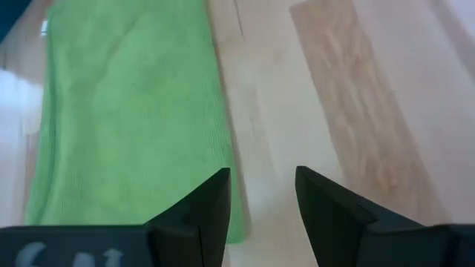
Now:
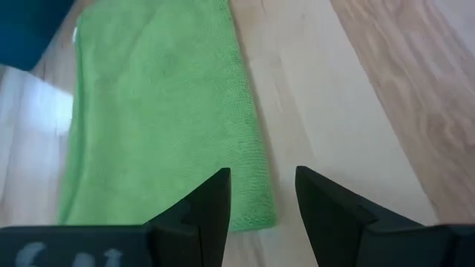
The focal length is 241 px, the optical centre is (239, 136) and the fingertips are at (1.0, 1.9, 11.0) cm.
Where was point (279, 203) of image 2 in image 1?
[247, 222]
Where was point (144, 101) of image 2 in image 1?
[123, 113]
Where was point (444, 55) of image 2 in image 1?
[383, 110]
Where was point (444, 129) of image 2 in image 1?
[376, 172]
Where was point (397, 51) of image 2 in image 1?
[350, 101]
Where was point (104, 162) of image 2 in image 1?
[79, 169]
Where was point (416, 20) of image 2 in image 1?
[366, 77]
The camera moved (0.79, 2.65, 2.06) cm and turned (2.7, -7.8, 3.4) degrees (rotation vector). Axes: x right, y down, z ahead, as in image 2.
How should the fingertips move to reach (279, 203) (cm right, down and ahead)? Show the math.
In image 1: (247, 222)
Lens distortion: small
Corrected for the turn = (247, 222) rotated by (-2.7, 7.8, -3.4) degrees = (286, 235)
Parallax in y = 235 - 203 = 32 px
Pixels from centre = 235 - 136 = 99 px
Depth = (focal length × move down - pixels from centre × move ahead) / parallax = (241 × 2.65 - 99 × 2.06) / 32 = (638.65 - 203.94) / 32 = 434.71 / 32 = 13.6 cm
Right of the camera = (x - centre x) × depth / focal length = (279 - 239) × 13.6 / 241 = 2.3 cm
Down from the camera = (y - centre y) × depth / focal length = (203 - 136) × 13.6 / 241 = 3.8 cm
Offset = (right, down, depth) - fingertips = (2.3, 3.8, 13.6) - (1.0, 1.9, 11.0) = (1.3, 1.9, 2.6) cm
Would closing now pinch that exact spot? no
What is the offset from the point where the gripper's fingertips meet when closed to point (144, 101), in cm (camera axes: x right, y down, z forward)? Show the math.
In image 1: (123, 113)
Lens distortion: small
Corrected for the turn = (123, 113) rotated by (-2.7, 7.8, -3.4) degrees = (161, 131)
Parallax in y = 131 - 101 = 30 px
Pixels from centre = 131 - 136 = -5 px
Depth = (focal length × move down - pixels from centre × move ahead) / parallax = (241 × 2.65 - (-5) × 2.06) / 30 = (638.65 - (-10.3)) / 30 = 648.95 / 30 = 21.6 cm
Right of the camera = (x - centre x) × depth / focal length = (144 - 239) × 21.6 / 241 = -8.5 cm
Down from the camera = (y - centre y) × depth / focal length = (101 - 136) × 21.6 / 241 = -3.1 cm
Offset = (right, down, depth) - fingertips = (-8.5, -3.1, 21.6) - (1.0, 1.9, 11.0) = (-9.5, -5.0, 10.6) cm
Would closing now pinch that exact spot? no
